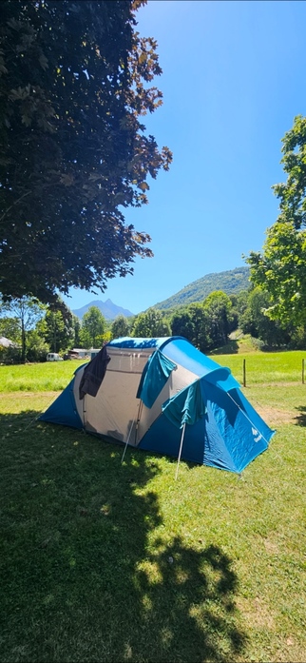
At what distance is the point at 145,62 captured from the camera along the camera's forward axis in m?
5.82

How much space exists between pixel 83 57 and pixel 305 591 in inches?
321

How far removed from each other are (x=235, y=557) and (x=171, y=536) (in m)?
0.81

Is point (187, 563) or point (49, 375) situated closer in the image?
point (187, 563)

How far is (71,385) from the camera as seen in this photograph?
292 inches

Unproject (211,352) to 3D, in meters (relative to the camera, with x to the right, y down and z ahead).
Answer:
(14.05, 5.03, 64.69)

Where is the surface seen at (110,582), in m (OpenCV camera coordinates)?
(-0.45, 2.67, 2.87)

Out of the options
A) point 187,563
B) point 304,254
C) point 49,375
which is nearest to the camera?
point 187,563

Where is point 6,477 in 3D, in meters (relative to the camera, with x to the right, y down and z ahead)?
(-2.73, 2.72, 5.01)

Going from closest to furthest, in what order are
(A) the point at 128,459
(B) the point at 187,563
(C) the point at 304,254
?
(B) the point at 187,563, (A) the point at 128,459, (C) the point at 304,254

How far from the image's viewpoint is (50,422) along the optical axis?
26.3ft

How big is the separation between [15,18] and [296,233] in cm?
865

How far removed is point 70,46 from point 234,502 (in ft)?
26.0

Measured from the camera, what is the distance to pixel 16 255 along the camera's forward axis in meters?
6.18

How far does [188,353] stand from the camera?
22.2ft

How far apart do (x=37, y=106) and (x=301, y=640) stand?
687 centimetres

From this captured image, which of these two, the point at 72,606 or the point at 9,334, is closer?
the point at 72,606

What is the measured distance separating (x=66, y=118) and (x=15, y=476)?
6.90 meters

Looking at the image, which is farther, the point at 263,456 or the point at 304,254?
the point at 304,254

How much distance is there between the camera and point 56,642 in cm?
229

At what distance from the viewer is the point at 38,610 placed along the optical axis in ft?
8.38

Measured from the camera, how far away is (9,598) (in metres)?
2.66

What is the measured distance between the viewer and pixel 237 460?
211 inches
